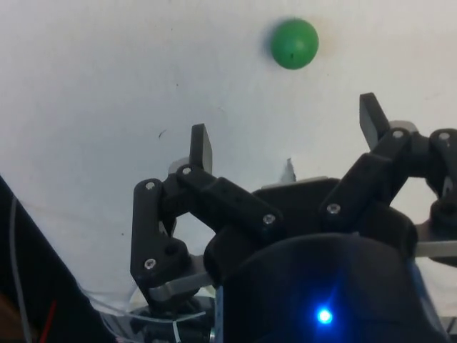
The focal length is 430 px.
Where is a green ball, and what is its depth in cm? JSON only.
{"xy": [294, 43], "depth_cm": 38.0}
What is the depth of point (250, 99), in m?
0.467
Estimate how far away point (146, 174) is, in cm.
55.6
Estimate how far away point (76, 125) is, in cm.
50.3
